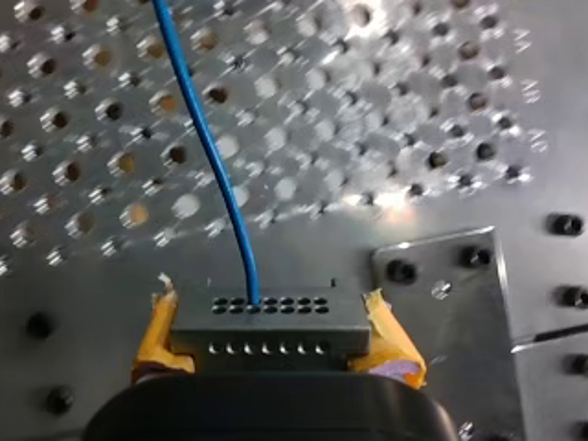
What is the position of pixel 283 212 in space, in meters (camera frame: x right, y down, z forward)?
(-0.004, -0.003, 0.214)

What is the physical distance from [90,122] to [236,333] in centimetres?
12.6

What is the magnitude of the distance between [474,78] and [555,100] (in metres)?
0.04

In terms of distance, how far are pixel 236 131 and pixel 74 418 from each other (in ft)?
0.41

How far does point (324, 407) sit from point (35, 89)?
0.17 meters

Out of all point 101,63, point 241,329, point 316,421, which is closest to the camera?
point 316,421

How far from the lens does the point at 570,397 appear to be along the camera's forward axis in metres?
0.24

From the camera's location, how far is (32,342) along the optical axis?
0.664 feet

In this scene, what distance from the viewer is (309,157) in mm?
217

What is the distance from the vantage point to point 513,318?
0.23 meters

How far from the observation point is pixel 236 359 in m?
0.11

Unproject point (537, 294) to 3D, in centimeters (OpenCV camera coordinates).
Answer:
(9.9, 3.0, 23.2)

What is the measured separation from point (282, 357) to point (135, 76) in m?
0.14

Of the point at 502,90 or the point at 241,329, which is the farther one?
the point at 502,90

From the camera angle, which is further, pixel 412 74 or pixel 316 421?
pixel 412 74

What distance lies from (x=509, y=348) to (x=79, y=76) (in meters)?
0.20

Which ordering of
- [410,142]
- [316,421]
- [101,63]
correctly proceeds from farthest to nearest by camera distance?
[410,142]
[101,63]
[316,421]

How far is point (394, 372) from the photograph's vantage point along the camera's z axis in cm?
11.3

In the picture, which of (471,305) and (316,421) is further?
(471,305)

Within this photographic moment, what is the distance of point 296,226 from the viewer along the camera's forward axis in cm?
21.6

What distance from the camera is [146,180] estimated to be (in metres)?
0.21

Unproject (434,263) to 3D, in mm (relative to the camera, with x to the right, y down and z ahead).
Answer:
(55, 17, 222)

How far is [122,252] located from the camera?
206mm
